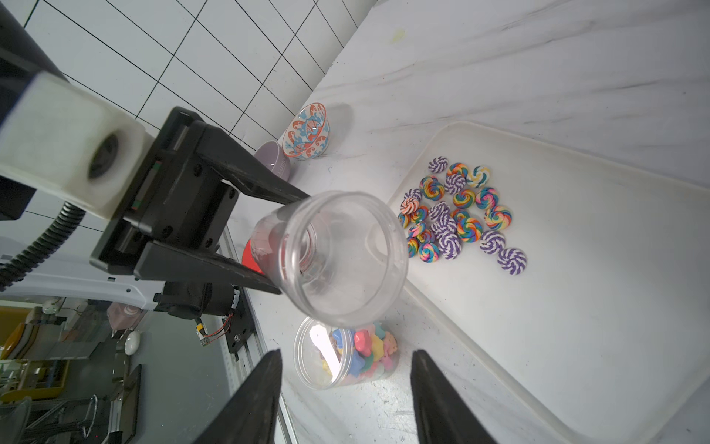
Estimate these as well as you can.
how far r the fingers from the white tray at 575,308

I'd put it at 251 mm.

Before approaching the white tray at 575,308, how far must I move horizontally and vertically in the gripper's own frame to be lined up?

Go 211 mm to the right and 80 mm down.

